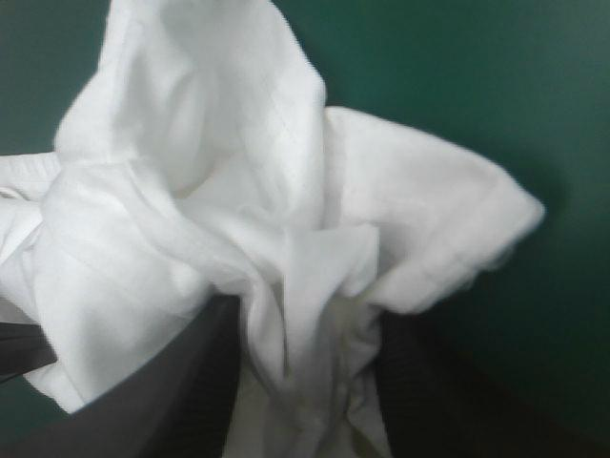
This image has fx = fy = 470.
Q1. Range to the point at (77,120)? A rough figure will do. Tell me briefly.
A1. About 12 cm.

Q2. Determine whether the point at (414,331) or the point at (134,438) is closer to the camera. Tell me briefly.
A2. I'd say the point at (134,438).

Q3. Compute the depth of the point at (520,149) in camera coordinates. A rough figure will do. Tell me briefly.
A3. I'd say 9 cm.

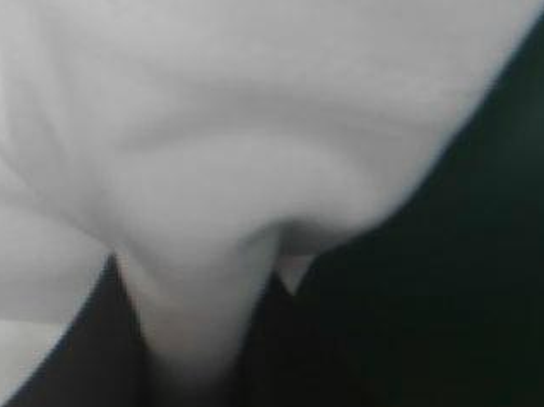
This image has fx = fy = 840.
Q4. Range to the point at (153,359)? A rough figure will do. Tell me briefly.
A4. About 10 cm.

Q5. Compute the depth of the point at (166,265) in camera coordinates. A rough figure will do. Tell me briefly.
A5. I'd say 11 cm.

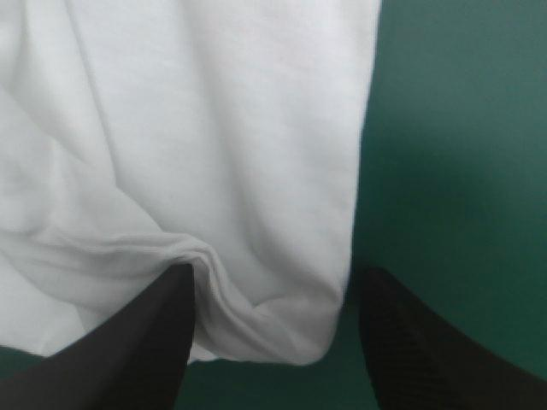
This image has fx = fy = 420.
Q6. Range to the point at (468,351)? A rough figure will do. Tell me briefly.
A6. About 8 cm.

Q7. Compute the depth of the point at (152,15) in camera coordinates. A rough figure will do. Tell me briefly.
A7. I'd say 10 cm.

